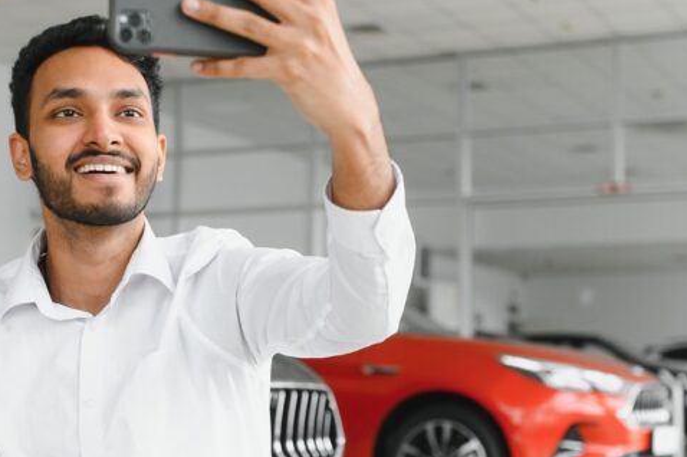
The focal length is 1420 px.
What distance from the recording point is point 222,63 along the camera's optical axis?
126cm

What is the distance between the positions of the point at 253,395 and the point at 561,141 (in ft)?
43.6

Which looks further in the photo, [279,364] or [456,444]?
[456,444]

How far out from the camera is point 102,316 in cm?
171

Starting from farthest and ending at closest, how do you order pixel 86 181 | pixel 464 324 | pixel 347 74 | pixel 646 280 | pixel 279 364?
pixel 646 280
pixel 464 324
pixel 279 364
pixel 86 181
pixel 347 74

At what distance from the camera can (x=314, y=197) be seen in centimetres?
1447

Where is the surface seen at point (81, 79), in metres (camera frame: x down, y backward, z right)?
(-0.18, -1.68, -0.31)

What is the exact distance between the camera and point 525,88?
561 inches

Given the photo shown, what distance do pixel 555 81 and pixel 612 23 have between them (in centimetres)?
145

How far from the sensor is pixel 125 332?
5.61ft

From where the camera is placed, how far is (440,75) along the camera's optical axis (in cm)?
1417

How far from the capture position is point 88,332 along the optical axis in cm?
170

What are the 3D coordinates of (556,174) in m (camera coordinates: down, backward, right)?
(-0.59, -15.75, 2.34)

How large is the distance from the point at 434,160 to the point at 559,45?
2254mm

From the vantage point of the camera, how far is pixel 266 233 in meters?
14.7

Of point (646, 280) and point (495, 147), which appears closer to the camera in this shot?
point (495, 147)

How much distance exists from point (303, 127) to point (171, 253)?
1309 cm

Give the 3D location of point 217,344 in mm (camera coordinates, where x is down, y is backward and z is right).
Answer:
(140, -1712, -152)

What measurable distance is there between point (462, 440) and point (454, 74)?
7.64 meters

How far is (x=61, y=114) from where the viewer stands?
1.68 m

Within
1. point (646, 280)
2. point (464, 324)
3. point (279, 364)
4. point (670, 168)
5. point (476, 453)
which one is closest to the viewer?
point (279, 364)

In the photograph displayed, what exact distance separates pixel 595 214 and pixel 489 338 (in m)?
9.90

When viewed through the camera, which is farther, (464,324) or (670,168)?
(670,168)
